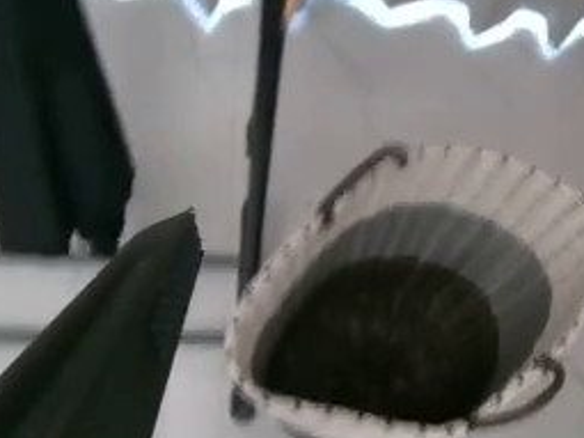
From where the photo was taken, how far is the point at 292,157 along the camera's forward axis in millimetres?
1455

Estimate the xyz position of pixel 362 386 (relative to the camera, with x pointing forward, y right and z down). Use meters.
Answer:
(1.231, 0.121, 0.281)

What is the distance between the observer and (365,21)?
1.63m

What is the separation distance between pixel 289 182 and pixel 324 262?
39.5 centimetres

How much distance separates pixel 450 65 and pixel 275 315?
85.1cm

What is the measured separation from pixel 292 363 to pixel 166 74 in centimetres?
65.4

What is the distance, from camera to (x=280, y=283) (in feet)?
3.02

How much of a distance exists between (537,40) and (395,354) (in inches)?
34.26

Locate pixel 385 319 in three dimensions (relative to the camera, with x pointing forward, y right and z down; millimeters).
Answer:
(1266, 164, 174)

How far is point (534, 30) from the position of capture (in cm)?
167.4

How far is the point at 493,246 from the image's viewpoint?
3.623 ft

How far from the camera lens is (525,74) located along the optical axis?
5.342ft

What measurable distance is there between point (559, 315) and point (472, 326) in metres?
0.26

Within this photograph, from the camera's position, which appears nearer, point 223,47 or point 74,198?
point 74,198

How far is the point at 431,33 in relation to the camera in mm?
1643

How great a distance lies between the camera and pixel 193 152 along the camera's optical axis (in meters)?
1.44

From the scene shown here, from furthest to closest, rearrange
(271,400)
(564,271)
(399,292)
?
(399,292) > (564,271) > (271,400)

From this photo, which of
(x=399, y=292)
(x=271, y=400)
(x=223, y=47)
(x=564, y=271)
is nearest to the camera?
(x=271, y=400)

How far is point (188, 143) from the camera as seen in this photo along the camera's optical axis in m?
1.45

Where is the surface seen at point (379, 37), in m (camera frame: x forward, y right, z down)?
(1.616, 0.193, -0.393)

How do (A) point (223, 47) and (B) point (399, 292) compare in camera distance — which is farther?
(A) point (223, 47)

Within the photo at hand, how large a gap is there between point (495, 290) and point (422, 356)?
179mm

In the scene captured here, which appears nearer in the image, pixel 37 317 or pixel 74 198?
pixel 74 198
